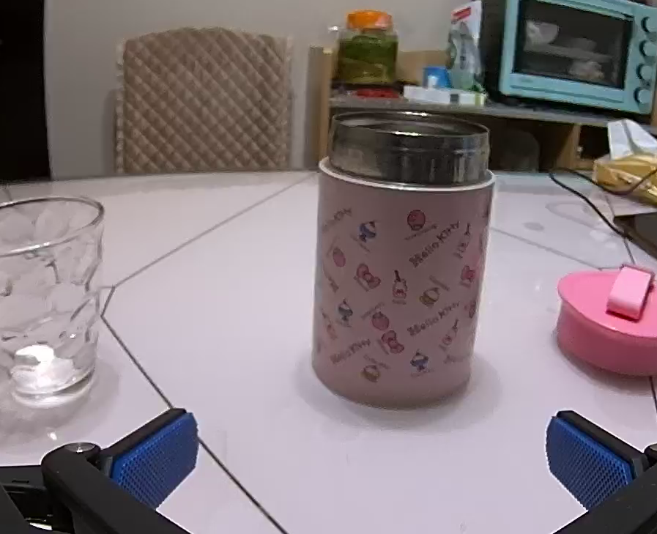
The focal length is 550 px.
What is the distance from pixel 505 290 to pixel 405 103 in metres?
0.763

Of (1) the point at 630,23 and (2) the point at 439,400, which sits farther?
(1) the point at 630,23

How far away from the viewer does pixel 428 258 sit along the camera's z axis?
230mm

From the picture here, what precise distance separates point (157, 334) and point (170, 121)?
1018mm

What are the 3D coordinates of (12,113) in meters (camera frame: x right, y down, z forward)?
(-1.758, -0.849, 2.596)

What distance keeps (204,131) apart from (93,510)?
124.4 centimetres

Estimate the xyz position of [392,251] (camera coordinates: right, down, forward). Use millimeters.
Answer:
(27, -7, 231)

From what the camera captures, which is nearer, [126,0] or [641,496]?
[641,496]

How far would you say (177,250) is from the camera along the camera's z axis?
0.439m

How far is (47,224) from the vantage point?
0.882ft

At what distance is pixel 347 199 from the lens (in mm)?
233

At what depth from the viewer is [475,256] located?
24.1 cm

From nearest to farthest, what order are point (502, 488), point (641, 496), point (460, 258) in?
point (641, 496), point (502, 488), point (460, 258)

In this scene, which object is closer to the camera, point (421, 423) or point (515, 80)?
point (421, 423)

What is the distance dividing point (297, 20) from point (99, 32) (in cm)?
52.5

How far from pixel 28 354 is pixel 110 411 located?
0.160 ft

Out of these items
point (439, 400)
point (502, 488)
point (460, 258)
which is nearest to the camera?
point (502, 488)

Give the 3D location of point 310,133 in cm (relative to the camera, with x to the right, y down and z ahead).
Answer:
(-4.7, -33.9, 137.9)

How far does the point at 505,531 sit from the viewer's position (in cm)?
18.4

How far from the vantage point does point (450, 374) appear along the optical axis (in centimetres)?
25.8

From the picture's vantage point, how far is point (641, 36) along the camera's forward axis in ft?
3.641

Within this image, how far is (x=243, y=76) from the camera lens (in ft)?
4.029

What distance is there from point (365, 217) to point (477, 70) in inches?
43.87
